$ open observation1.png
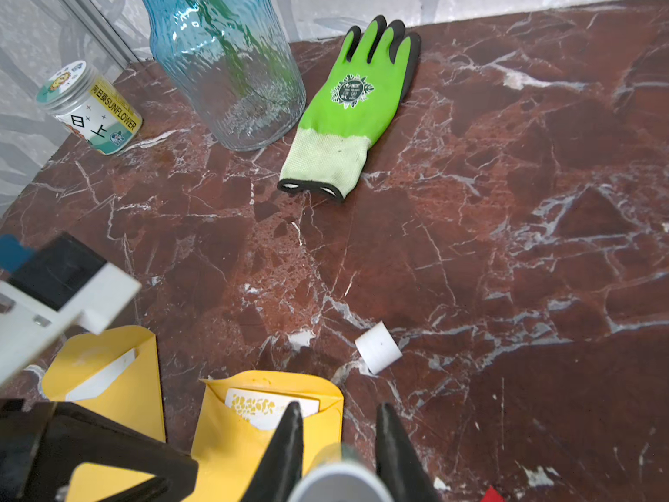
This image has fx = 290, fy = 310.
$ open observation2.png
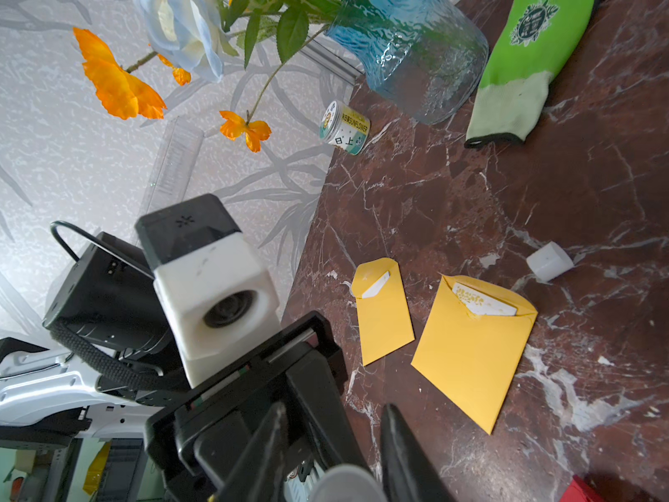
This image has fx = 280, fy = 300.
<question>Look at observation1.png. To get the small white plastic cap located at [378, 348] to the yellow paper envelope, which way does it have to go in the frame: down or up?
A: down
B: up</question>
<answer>A</answer>
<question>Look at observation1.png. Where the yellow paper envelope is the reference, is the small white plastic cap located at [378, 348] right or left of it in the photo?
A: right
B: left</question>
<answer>A</answer>
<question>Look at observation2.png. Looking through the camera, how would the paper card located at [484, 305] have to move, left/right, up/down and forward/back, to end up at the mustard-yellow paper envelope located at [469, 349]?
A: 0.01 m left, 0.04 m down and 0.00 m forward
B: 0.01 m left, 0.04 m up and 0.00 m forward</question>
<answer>A</answer>
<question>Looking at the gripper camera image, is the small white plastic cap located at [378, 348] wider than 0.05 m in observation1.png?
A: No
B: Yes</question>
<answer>A</answer>
